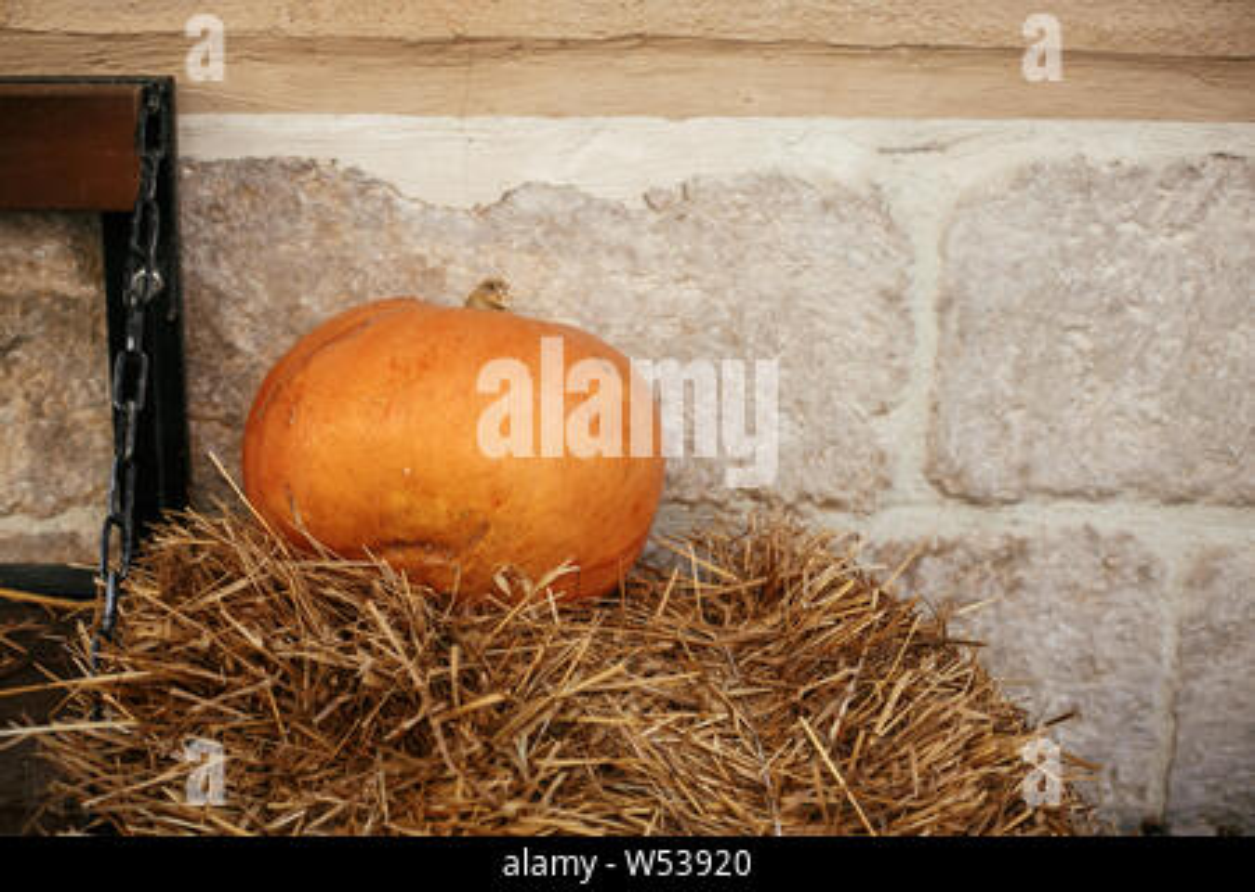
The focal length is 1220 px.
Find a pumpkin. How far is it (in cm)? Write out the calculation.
Position in the image: (455, 444)
Endpoints: (249, 416), (662, 478)
Size in the image = sqrt((662 - 249)^2 + (478 - 416)^2) = 418 px
Physical size: about 31.0 cm
Depth = focal length * physical size / size in the image = 1220 * 31.0 / 418 = 90.5 cm
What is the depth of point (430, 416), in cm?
89.1
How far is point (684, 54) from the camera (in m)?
1.110
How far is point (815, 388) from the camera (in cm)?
115.3
